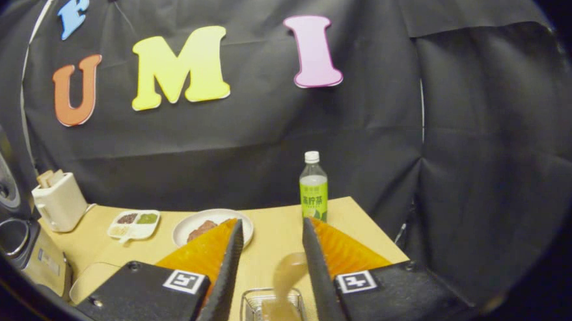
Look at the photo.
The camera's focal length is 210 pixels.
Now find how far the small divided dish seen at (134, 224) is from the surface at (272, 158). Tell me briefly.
~20.2 in
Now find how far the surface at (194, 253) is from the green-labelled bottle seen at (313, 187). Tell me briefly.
~14.4 in
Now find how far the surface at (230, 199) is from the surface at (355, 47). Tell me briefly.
~30.9 in
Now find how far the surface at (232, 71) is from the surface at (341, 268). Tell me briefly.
~26.5 in
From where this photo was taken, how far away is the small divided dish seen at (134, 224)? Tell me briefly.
Around 18.2 in.
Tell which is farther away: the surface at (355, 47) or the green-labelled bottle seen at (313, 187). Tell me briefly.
The surface at (355, 47) is the farther one.
